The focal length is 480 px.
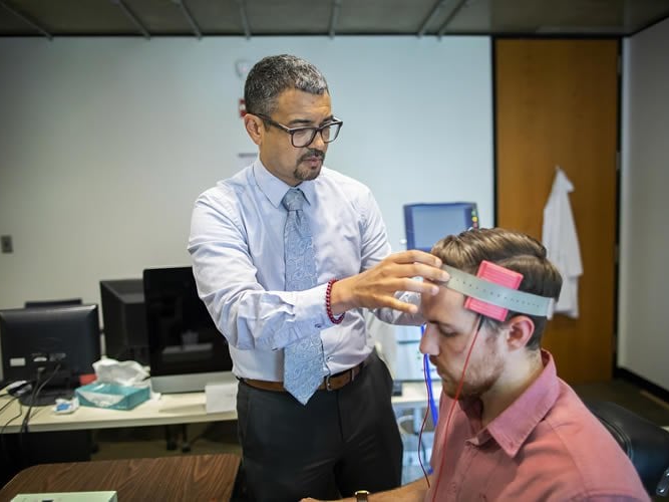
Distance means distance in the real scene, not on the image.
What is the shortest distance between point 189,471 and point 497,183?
3.19 m

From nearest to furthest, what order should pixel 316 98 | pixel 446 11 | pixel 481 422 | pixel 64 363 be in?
pixel 481 422, pixel 316 98, pixel 64 363, pixel 446 11

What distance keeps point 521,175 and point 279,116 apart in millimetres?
2994

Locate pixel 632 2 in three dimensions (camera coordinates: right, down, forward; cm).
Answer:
(196, -163, 309)

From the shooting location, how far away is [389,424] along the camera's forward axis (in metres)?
1.55

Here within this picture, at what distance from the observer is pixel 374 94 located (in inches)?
145

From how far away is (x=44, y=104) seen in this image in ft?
11.9

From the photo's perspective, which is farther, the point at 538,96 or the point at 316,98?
the point at 538,96

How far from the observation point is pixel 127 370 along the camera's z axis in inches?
87.6

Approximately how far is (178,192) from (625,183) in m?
3.61

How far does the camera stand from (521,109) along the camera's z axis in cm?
377

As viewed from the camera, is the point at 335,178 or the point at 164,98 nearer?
the point at 335,178

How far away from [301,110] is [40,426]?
1639mm

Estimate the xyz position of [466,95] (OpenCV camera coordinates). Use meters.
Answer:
(1.04, -1.22, 3.74)

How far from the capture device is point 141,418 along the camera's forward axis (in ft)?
6.47

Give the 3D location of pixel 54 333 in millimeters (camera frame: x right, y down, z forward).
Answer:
(-1217, 360, 2133)

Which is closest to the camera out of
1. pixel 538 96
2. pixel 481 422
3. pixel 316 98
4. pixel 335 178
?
pixel 481 422

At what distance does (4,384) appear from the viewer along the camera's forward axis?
2.23 metres

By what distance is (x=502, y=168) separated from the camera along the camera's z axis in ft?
12.5

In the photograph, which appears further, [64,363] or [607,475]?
[64,363]

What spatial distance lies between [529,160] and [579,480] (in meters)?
3.41

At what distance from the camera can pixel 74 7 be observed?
3055mm

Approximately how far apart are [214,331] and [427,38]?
283cm
